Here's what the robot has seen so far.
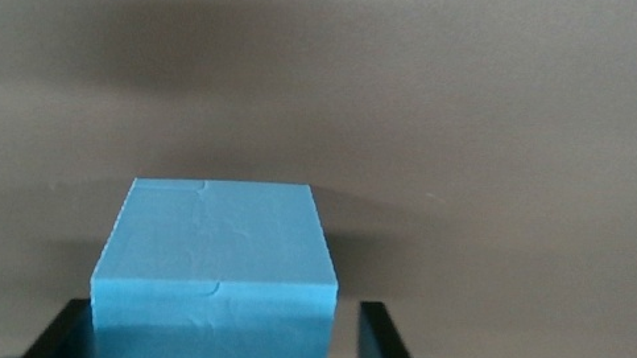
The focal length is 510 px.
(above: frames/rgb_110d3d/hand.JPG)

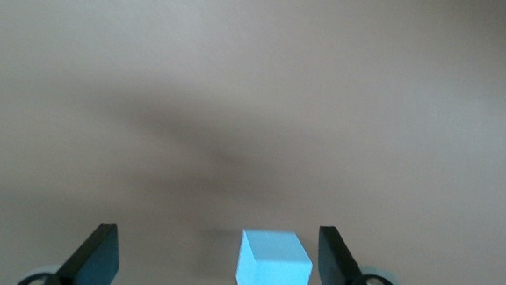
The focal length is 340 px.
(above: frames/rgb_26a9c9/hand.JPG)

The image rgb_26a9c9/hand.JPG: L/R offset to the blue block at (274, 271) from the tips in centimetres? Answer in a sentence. My estimate is 3.5 centimeters to the right.
